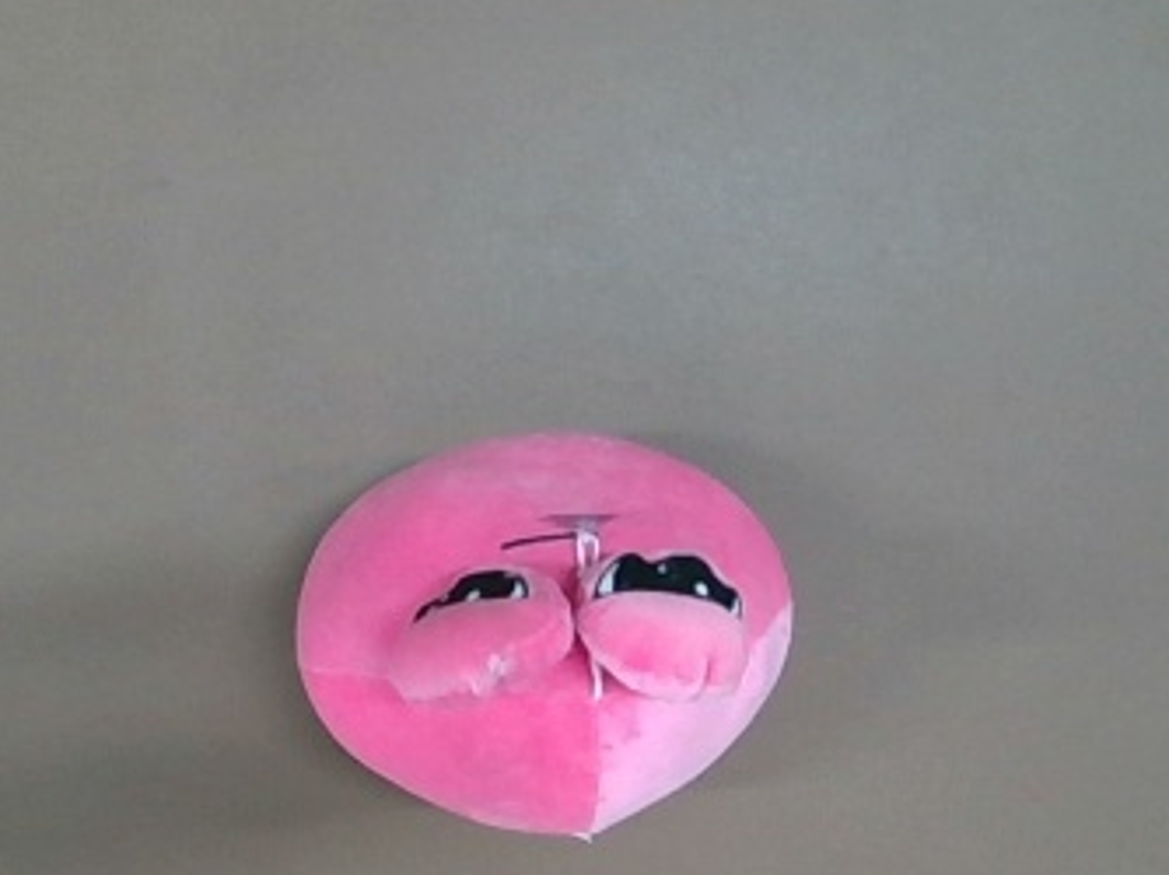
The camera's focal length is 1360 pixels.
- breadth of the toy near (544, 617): 0.169 m
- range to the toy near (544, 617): 0.408 m
